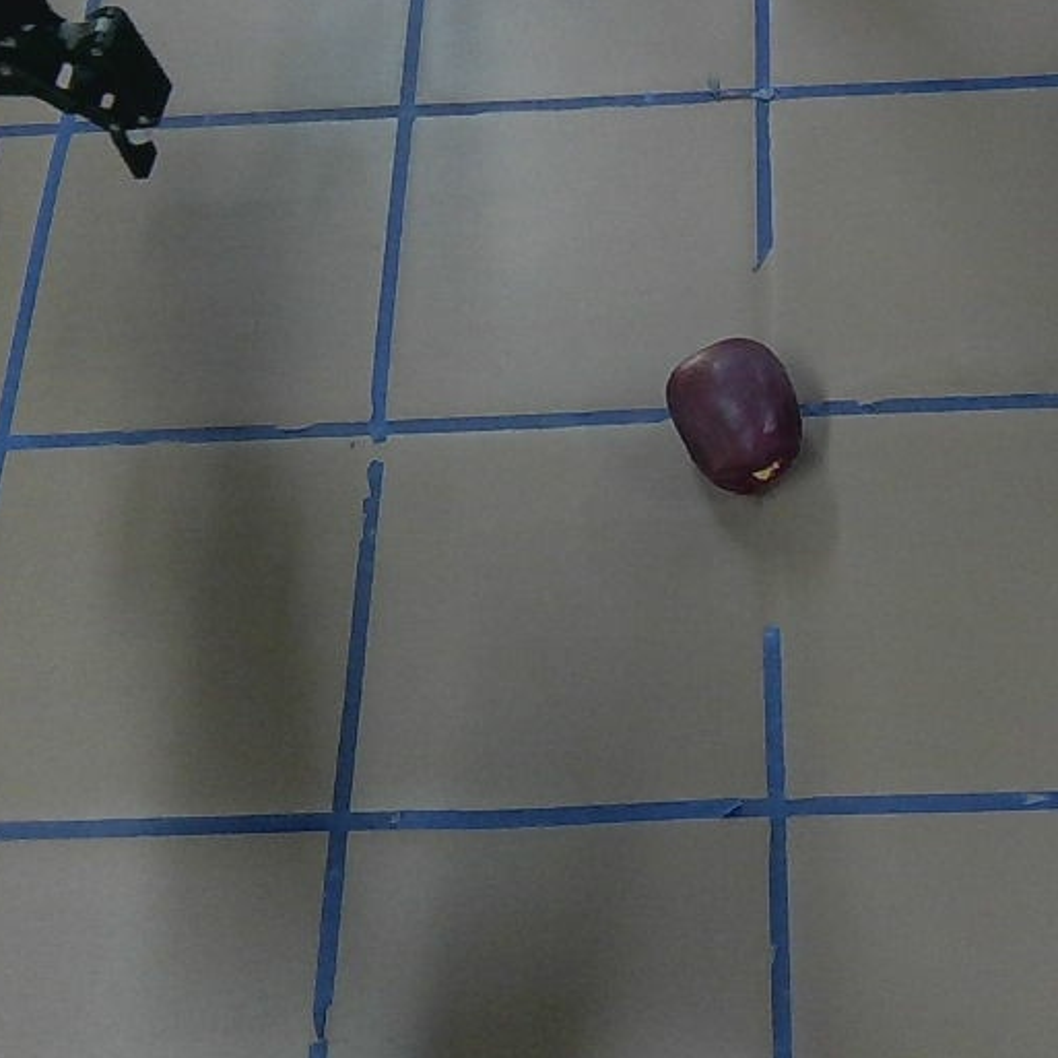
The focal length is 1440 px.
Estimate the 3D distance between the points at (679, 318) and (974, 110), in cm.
24.8
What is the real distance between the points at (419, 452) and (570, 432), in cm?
9.4
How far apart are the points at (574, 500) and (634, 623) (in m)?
0.087
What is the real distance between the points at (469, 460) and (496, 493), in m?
0.029
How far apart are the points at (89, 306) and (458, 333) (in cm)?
24.9
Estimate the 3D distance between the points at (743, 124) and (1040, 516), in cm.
33.8
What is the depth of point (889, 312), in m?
0.906
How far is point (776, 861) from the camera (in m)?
0.772
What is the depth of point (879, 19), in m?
1.000
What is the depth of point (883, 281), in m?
0.915
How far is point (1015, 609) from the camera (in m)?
0.828
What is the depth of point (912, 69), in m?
0.987
